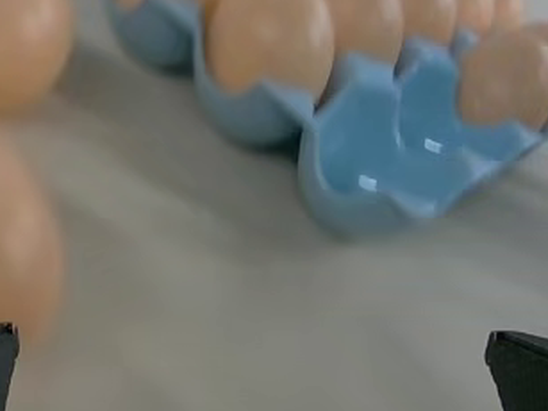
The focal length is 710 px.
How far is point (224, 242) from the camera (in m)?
0.19
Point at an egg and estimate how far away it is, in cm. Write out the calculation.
Pixel: (270, 25)
Opposite edges: (208, 25), (333, 31)
Size in the image = sqrt((333 - 208)^2 + (31 - 25)^2) = 125 px
Real size ≈ 3.8 cm
Depth = focal length * real size / size in the image = 710 * 3.8 / 125 = 21.6 cm
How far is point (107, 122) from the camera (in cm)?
21.0
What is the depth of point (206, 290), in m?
0.17
